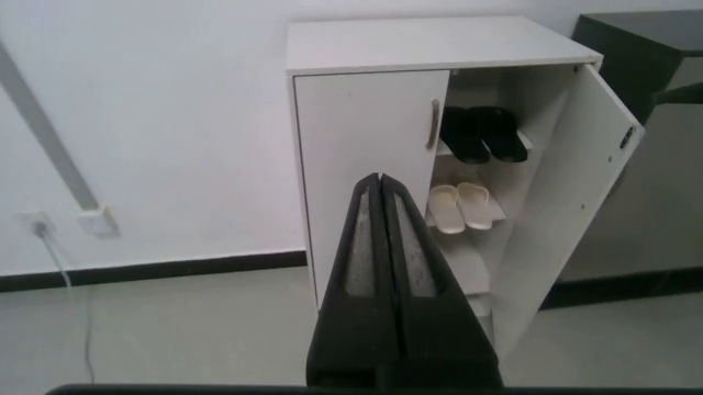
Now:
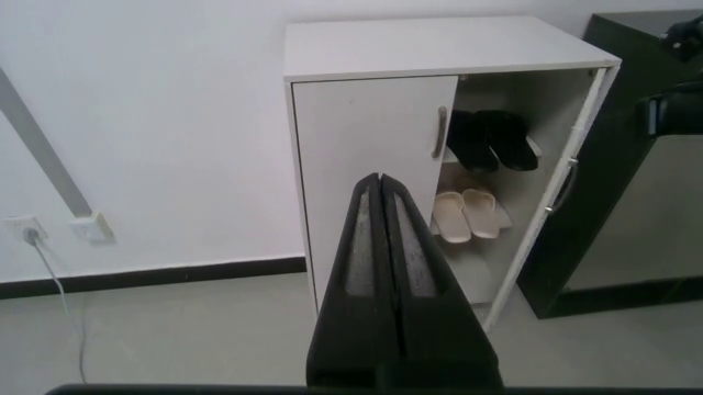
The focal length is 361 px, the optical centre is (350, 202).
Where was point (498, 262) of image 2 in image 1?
[491, 253]
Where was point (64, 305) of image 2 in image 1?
[70, 298]
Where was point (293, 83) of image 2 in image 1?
[295, 77]
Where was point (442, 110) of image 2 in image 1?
[435, 103]
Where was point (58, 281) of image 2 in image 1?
[65, 274]
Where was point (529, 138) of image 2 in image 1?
[520, 132]
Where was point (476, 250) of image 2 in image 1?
[470, 241]
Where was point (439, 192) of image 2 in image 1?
[434, 185]
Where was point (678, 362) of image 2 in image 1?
[667, 351]
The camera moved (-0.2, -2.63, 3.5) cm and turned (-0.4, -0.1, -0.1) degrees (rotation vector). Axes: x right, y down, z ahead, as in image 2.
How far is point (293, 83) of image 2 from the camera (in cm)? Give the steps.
Match in image 1: (295, 77)
Lens distortion: small
Corrected for the turn = (295, 77) rotated by (0.4, 0.1, 0.1) degrees = (296, 74)
Shift in y = 74 - 83 = -9 px, too small to triangulate
Depth ≈ 54.9 cm
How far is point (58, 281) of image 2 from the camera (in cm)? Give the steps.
Match in image 1: (65, 274)
Lens distortion: small
Corrected for the turn = (65, 274) rotated by (0.4, 0.1, 0.1) degrees = (66, 271)
Shift in y = 271 - 281 = -10 px
Pixels from centre = 271 - 202 = 69 px
Depth = (focal length * move down - pixels from centre * move ahead) / shift = (361 * (-2.63) - 69 * 3.5) / (-10) = (-949.43 - 241.5) / (-10) = -1190.93 / (-10) = 119.1 cm
